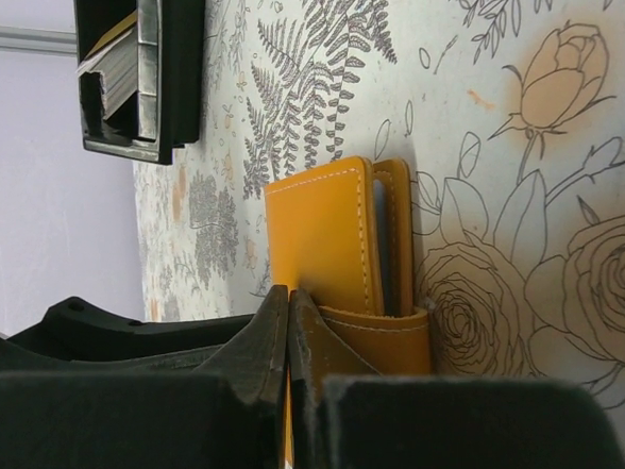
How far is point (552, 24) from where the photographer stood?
0.087m

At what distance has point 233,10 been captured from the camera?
0.251m

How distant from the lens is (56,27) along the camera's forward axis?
0.740 metres

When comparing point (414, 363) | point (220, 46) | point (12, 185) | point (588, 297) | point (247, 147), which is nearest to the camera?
point (588, 297)

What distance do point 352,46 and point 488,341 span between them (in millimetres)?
98

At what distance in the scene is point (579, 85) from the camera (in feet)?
0.274

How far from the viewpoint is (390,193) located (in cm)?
12.9

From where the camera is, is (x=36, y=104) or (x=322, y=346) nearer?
(x=322, y=346)

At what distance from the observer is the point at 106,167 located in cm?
79.3

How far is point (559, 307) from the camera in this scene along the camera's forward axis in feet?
0.292

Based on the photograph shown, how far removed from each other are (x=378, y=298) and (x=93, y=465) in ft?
0.316

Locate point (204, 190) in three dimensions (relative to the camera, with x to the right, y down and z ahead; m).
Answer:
(-0.078, -0.032, 0.331)

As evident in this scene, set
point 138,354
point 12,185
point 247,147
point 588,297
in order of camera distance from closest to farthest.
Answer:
1. point 588,297
2. point 138,354
3. point 247,147
4. point 12,185

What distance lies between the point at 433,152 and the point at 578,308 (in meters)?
0.050

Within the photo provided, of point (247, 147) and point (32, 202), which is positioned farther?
point (32, 202)

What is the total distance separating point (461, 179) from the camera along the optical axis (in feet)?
0.359

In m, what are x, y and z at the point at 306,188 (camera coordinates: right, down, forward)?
(-0.002, -0.014, 0.143)

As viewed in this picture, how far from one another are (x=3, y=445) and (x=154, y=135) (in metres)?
0.298

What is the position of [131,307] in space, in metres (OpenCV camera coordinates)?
(-0.315, 0.127, 0.781)

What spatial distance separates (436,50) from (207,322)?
0.143 metres

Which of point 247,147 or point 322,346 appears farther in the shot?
point 247,147

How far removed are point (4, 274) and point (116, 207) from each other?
0.667ft

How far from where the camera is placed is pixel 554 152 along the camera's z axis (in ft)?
0.290
